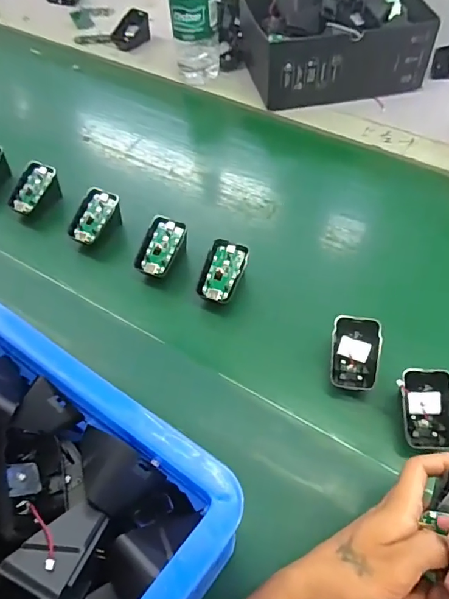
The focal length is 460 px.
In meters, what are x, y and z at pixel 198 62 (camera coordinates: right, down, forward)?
(-0.042, -0.366, 0.776)

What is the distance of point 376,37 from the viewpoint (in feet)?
2.182

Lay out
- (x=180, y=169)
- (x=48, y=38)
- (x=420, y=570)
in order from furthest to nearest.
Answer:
(x=48, y=38) > (x=180, y=169) > (x=420, y=570)

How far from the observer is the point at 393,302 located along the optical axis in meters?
0.590

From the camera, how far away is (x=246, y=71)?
2.646ft

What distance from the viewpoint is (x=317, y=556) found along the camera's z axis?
284mm

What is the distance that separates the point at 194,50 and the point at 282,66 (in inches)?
6.73

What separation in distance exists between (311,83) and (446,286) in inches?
13.62

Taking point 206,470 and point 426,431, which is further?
point 426,431

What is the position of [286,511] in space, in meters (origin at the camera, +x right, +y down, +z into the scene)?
(0.056, 0.191, 0.388)

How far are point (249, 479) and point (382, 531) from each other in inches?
5.67

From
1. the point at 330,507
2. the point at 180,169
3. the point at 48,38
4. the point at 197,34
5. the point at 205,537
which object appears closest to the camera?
the point at 205,537

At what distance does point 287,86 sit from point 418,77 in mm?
198

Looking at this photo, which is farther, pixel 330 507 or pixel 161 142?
pixel 161 142

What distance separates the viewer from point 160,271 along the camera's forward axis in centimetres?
52.0

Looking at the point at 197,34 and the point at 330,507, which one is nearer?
the point at 330,507

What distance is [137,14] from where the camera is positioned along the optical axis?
0.860 m

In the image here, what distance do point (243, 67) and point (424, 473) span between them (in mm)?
719

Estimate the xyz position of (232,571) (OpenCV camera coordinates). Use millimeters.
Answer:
(7, 237, 368)

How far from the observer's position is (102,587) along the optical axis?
0.262 m

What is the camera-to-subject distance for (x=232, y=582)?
0.365 meters

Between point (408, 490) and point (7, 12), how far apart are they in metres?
1.121

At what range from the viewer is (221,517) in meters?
0.238
